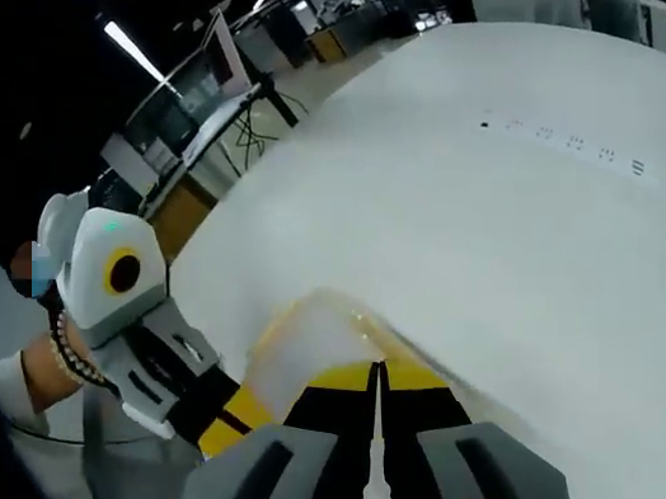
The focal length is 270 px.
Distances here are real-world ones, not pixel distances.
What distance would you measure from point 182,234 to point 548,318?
2.181 m

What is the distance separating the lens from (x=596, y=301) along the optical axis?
127 millimetres

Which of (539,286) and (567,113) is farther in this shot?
(567,113)

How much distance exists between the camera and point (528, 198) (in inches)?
8.12

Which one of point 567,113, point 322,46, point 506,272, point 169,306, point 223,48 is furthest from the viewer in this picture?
point 322,46

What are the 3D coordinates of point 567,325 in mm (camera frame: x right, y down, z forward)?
(169, 59, 136)

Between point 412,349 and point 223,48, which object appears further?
point 223,48

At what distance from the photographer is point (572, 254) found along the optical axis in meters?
0.157

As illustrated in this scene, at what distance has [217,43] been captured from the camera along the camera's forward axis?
544mm

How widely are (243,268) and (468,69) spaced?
0.558 m

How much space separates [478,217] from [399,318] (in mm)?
122

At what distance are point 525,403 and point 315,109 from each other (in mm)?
740

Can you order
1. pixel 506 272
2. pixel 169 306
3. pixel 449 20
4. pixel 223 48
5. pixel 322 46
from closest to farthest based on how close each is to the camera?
pixel 169 306
pixel 506 272
pixel 223 48
pixel 449 20
pixel 322 46

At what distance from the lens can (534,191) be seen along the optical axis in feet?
0.674

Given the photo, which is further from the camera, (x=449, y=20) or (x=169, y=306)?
(x=449, y=20)

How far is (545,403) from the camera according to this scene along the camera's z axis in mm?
119

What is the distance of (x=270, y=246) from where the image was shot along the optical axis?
0.397 metres

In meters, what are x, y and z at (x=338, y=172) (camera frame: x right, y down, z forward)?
(0.007, -0.120, 0.407)

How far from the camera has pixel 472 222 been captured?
231 mm

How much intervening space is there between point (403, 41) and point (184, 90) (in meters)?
4.783

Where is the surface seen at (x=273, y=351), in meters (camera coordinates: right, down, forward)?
(-0.070, 0.114, 0.286)

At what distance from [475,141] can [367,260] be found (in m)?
0.204

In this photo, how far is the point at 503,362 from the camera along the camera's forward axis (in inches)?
6.10
